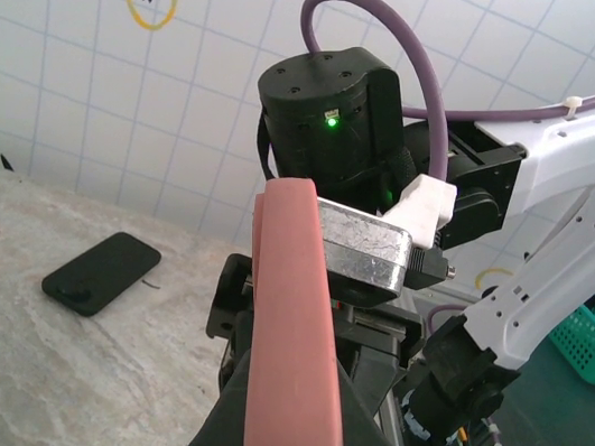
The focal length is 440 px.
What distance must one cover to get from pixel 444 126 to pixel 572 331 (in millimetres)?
727

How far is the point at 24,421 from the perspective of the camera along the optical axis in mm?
368

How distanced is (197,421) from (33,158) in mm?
523

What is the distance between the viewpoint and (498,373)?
0.447 metres

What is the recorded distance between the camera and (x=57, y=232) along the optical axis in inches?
22.35

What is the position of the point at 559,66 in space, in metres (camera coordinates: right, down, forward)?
(0.379, -0.226, 0.639)

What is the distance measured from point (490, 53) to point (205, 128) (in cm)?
43.0

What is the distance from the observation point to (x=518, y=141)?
11.11 inches

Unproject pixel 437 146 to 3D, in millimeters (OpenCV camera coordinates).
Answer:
(59, -32, 187)

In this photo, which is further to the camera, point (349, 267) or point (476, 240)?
point (476, 240)

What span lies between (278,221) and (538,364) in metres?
0.801

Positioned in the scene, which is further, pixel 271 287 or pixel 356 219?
pixel 356 219

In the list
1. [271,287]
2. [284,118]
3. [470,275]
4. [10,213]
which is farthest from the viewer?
[470,275]

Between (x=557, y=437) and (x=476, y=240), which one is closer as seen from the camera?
(x=557, y=437)

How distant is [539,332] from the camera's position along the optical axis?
1.417 feet

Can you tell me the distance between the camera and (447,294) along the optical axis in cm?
81.6

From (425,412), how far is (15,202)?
591 millimetres

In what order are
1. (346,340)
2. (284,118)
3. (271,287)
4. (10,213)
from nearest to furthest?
1. (271,287)
2. (346,340)
3. (284,118)
4. (10,213)

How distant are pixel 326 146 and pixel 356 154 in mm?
20

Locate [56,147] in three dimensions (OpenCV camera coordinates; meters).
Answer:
(-0.388, -0.122, 0.689)

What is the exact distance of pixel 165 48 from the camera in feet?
2.021

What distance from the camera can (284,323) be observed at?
0.063 meters

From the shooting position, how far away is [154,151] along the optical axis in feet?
2.279
